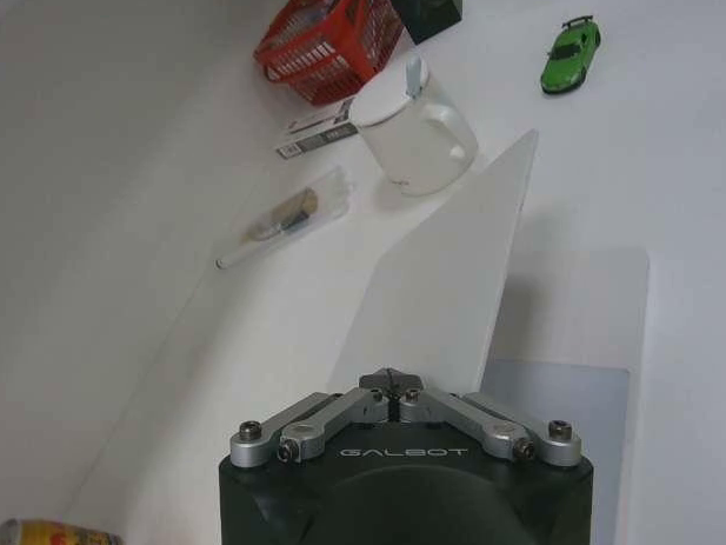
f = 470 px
camera-to-point (617, 160) distance: 34.2 cm
Distance (point (530, 260), point (173, 215)): 45.8 cm
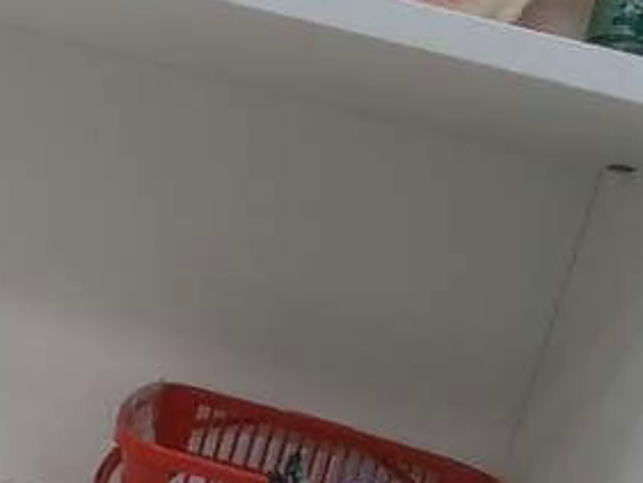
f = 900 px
camera-to-point (472, 447) distance: 64.0 cm
Distance (point (472, 447), point (218, 53)): 32.3 cm
